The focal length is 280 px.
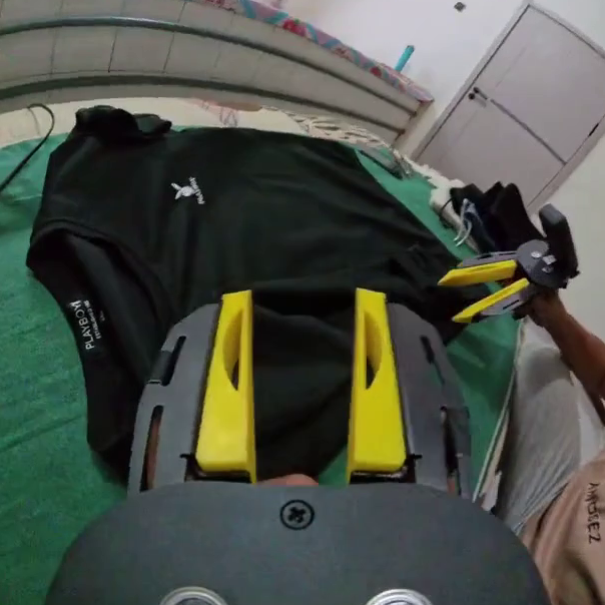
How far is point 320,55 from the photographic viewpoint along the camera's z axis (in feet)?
3.99

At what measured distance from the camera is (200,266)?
29.8cm

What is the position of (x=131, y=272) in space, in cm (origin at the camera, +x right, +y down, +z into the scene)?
(-16.9, -2.9, 24.8)

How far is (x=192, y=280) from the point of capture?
0.28m

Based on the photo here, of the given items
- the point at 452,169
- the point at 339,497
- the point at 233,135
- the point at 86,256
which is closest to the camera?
the point at 339,497

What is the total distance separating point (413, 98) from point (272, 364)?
279.1 cm

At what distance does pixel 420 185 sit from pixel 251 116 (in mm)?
646

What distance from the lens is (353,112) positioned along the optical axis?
5.866 feet

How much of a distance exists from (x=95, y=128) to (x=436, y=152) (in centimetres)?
280.1

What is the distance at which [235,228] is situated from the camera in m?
0.36

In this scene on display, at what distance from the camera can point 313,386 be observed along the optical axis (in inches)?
10.37

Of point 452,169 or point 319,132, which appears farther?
point 452,169

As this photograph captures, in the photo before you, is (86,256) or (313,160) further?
(313,160)

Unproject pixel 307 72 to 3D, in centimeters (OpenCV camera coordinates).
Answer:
(2.1, -130.1, 128.2)

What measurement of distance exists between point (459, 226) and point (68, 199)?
3.188 ft

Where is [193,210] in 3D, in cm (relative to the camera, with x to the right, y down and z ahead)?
(-14.2, -11.9, 34.0)

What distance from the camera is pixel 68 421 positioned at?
168 mm

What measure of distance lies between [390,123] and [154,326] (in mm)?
2705

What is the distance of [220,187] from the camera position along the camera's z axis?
0.39 meters

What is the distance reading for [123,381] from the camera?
0.20 m

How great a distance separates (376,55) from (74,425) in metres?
3.40

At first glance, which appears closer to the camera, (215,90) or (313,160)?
(313,160)

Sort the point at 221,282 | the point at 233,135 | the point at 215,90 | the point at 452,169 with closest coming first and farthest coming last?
1. the point at 221,282
2. the point at 233,135
3. the point at 215,90
4. the point at 452,169
